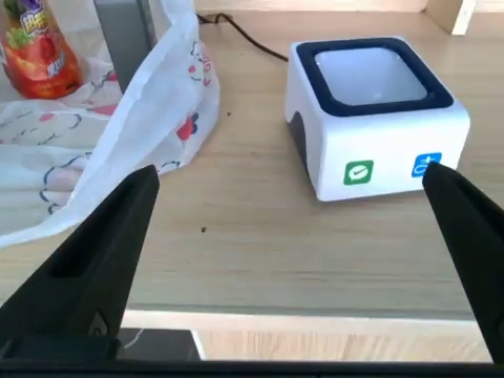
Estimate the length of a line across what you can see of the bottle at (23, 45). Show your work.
Physical size ≈ 5.5 cm
Opposite edges: (0, 56), (60, 30)
Apparent size = sqrt((60 - 0)^2 + (56 - 30)^2) = 65 px
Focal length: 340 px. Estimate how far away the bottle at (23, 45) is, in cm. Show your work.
Depth = focal length * physical size / apparent size = 340 * 5.5 / 65 = 28.8 cm
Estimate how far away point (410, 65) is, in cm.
24.2
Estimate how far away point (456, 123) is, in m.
0.209
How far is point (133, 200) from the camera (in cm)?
9.8
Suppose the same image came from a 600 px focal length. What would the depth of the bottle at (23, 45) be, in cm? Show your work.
Depth = focal length * physical size / apparent size = 600 * 5.5 / 65 = 50.8 cm
